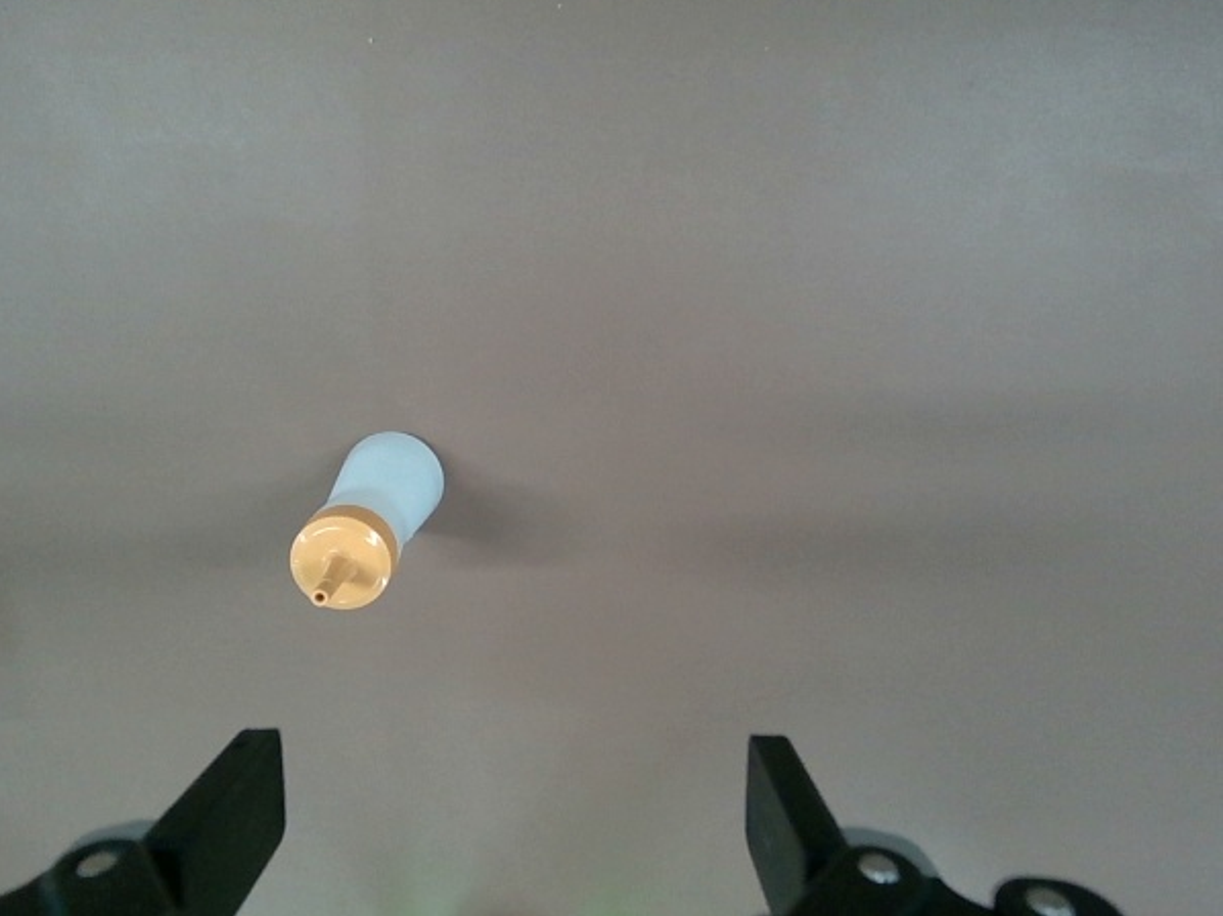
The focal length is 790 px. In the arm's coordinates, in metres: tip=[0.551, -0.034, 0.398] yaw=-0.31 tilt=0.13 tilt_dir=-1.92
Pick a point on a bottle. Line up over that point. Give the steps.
Bottle: at (369, 526)
Spot straight below the gripper: (554, 407)
Offset right in the picture: about -0.094 m
Offset up in the picture: about -0.033 m
Picture right, in the arm's axes = (cos(yaw), sin(yaw)) = (cos(-0.31), sin(-0.31)) = (0.952, -0.305)
Picture up, in the arm's axes = (-sin(yaw), cos(yaw)) = (0.305, 0.952)
Move = offset right * picture right + offset up * picture up = -0.094 * (0.952, -0.305) + (-0.033) * (0.305, 0.952) = (-0.100, -0.003) m
Goal = tip + move = (0.551, -0.034) + (-0.100, -0.003) = (0.451, -0.037) m
Distance to move = sqrt((-0.100)^2 + (-0.003)^2) = 0.100 m
Already lined up (within 0.02 m)? 0.100 >= 0.02, so no
